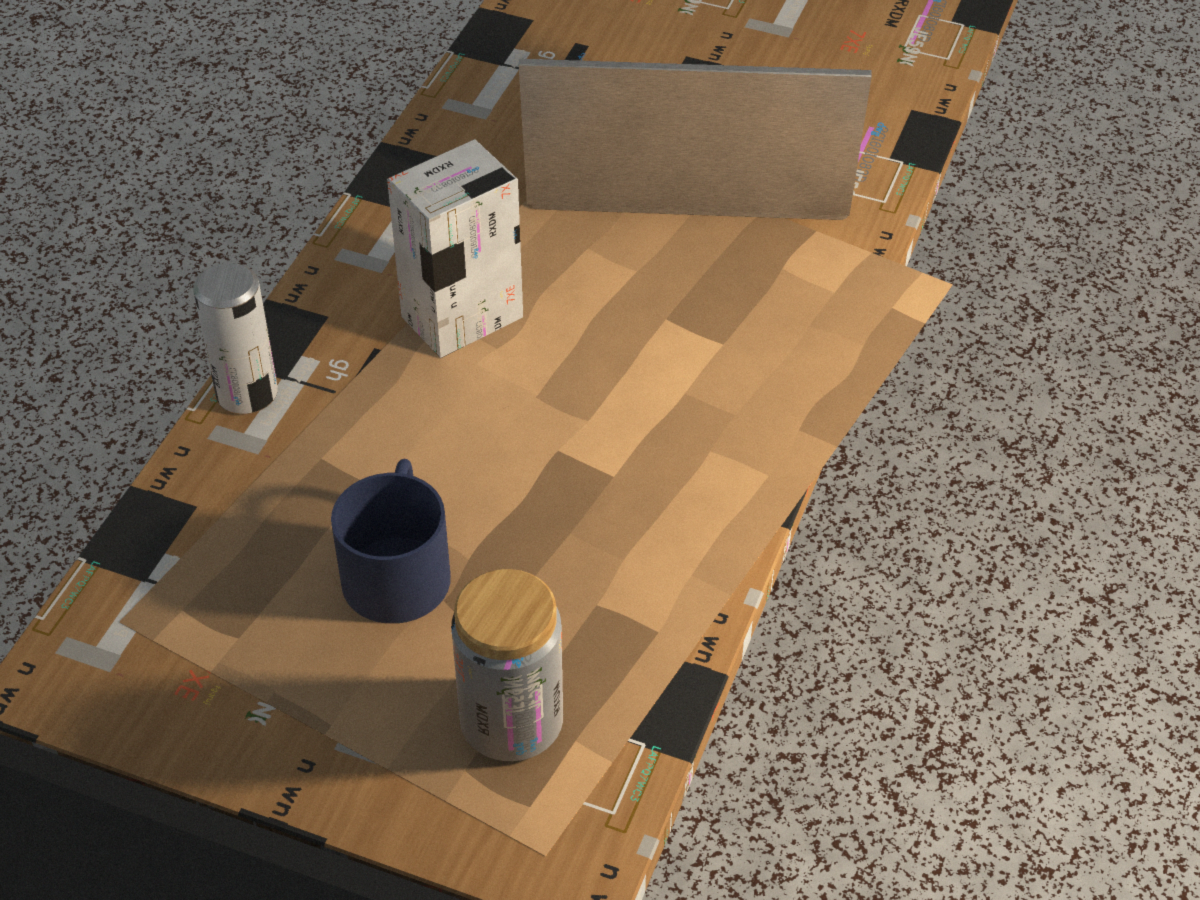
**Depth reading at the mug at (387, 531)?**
Depth: 1.56 meters.

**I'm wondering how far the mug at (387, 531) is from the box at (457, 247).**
Around 0.25 meters.

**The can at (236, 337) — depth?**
1.59 meters, roughly.

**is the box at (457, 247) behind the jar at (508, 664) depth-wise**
yes

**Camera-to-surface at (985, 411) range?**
2.70 meters, roughly.

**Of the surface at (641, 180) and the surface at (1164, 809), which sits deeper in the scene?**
The surface at (1164, 809), I'd say.

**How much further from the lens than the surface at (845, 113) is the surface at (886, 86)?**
About 0.26 meters.

